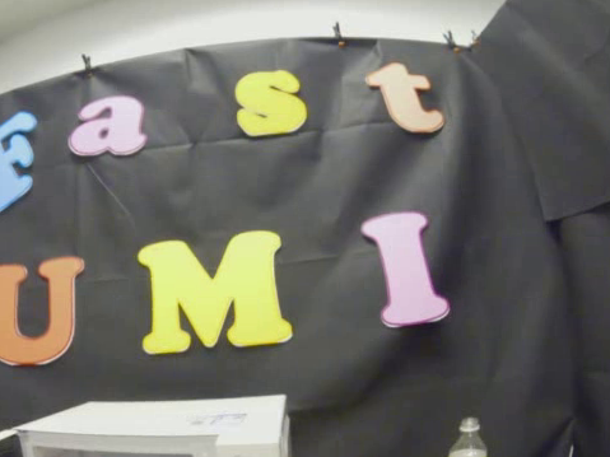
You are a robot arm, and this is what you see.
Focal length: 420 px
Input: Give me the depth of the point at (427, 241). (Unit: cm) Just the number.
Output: 94.1
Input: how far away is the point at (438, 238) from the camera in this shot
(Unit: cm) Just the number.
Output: 93.9
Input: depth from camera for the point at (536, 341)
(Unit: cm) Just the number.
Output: 84.7
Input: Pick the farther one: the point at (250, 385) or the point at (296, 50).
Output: point at (296, 50)
